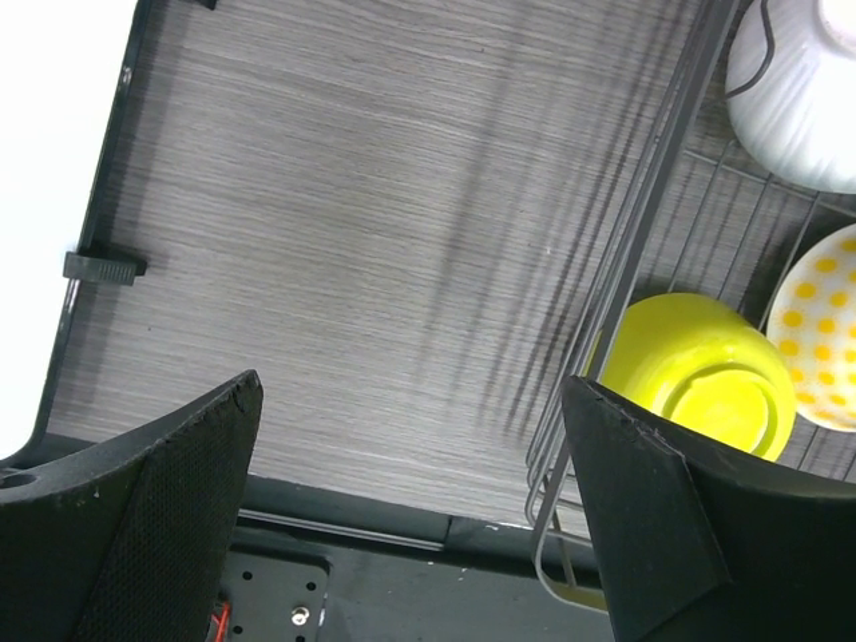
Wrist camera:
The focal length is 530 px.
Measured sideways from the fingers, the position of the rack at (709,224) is 16.8 centimeters right.
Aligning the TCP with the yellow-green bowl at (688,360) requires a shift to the right.
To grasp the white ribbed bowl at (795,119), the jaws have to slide right.
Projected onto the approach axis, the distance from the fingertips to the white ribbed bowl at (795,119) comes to 11.4 centimeters.
